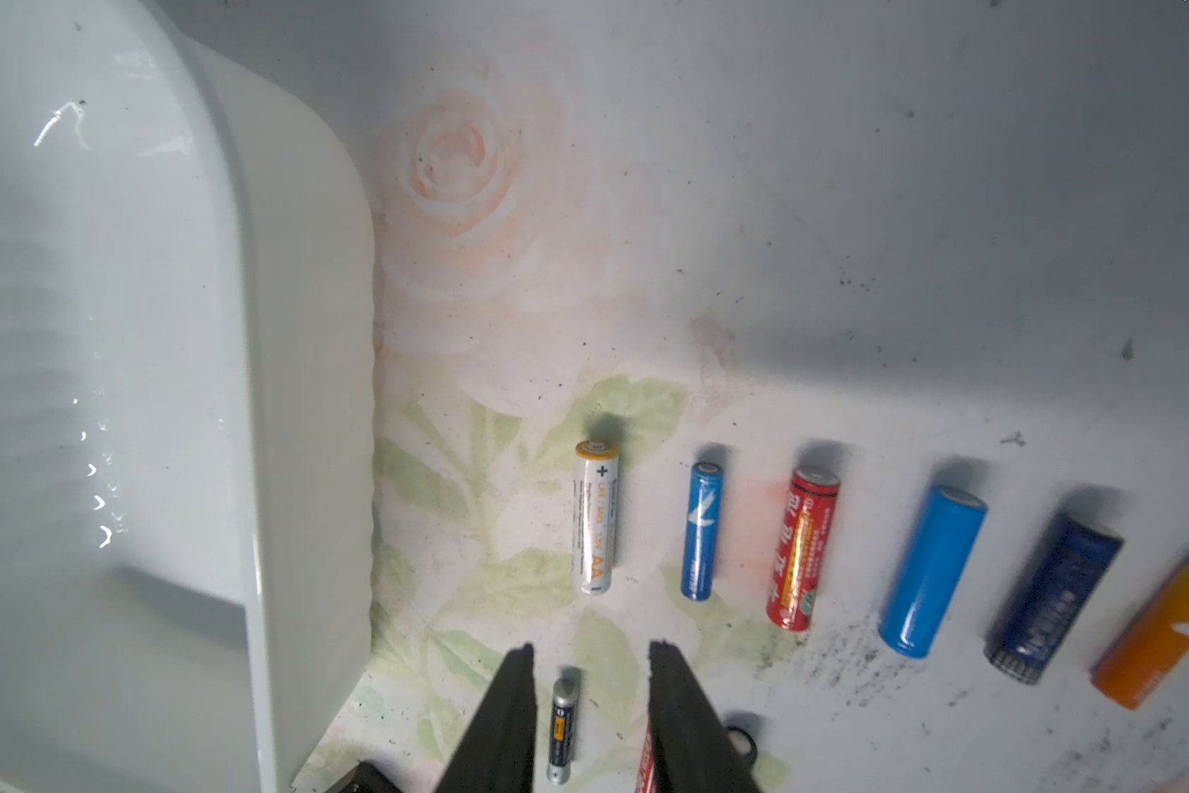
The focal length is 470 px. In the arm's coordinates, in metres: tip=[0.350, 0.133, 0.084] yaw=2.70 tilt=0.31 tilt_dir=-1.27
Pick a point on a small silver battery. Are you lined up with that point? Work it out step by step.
Small silver battery: pixel (563, 730)
Going straight down, the gripper lands at: (622, 509)
Offset right in the picture: about -0.022 m
Offset up in the picture: about -0.092 m
Picture right, in the arm's axes = (cos(yaw), sin(yaw)) = (cos(2.70), sin(2.70)) = (-0.904, 0.427)
Picture up, in the arm's axes = (-sin(yaw), cos(yaw)) = (-0.427, -0.904)
Move = offset right * picture right + offset up * picture up = -0.022 * (-0.904, 0.427) + (-0.092) * (-0.427, -0.904) = (0.059, 0.074) m
New position = tip + move = (0.350, 0.133) + (0.059, 0.074) = (0.409, 0.207) m
Length of the move = sqrt(0.059^2 + 0.074^2) = 0.095 m
Lined up (within 0.02 m)? 0.095 >= 0.02, so no
